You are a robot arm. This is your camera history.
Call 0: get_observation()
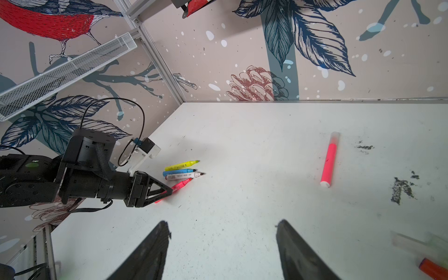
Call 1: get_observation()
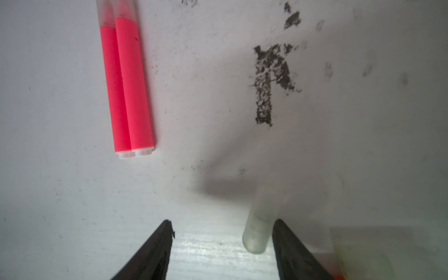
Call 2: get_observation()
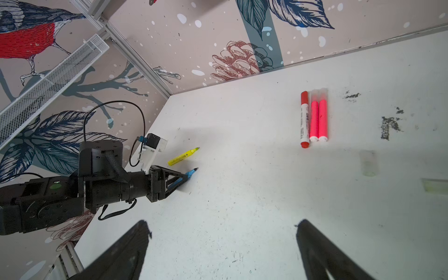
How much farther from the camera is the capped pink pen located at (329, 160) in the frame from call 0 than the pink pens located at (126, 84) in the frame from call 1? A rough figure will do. 205 millimetres
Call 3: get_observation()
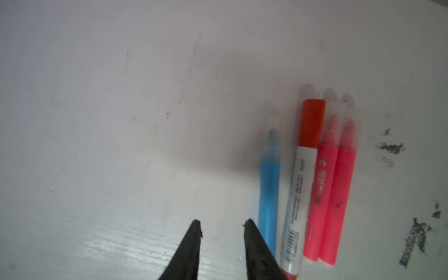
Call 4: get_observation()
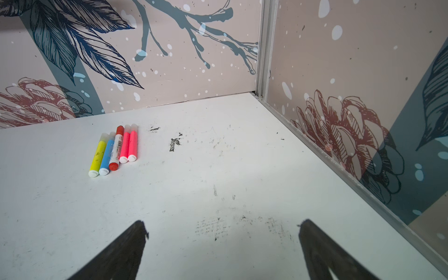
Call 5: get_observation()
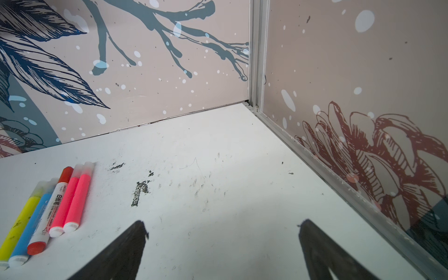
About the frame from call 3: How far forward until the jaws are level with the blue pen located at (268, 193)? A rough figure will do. 38 millimetres
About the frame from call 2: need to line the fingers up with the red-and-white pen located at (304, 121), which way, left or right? right
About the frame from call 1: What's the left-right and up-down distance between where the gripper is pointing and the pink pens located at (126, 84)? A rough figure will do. left: 69 millimetres, then up: 68 millimetres
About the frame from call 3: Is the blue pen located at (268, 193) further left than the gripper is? no
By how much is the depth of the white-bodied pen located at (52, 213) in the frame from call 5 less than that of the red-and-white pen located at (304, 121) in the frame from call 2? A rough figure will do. 117 millimetres
